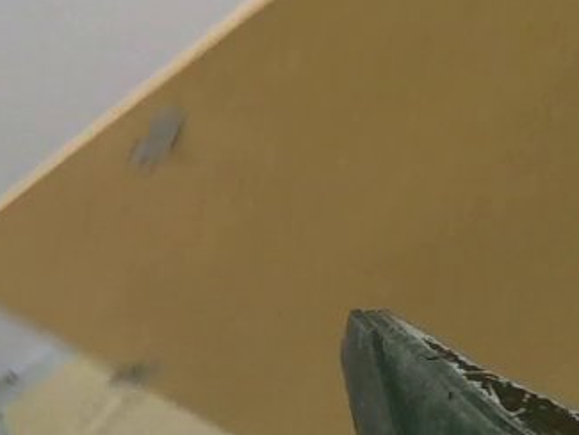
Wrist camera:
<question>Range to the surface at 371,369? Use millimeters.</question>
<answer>143</answer>
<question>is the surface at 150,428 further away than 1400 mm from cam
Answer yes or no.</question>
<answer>No.</answer>
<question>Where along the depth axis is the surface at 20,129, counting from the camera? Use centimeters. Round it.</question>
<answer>56</answer>
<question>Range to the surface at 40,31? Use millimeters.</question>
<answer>522</answer>
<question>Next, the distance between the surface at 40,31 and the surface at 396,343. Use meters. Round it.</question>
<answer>0.46</answer>
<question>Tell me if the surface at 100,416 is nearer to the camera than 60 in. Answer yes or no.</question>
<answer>Yes.</answer>
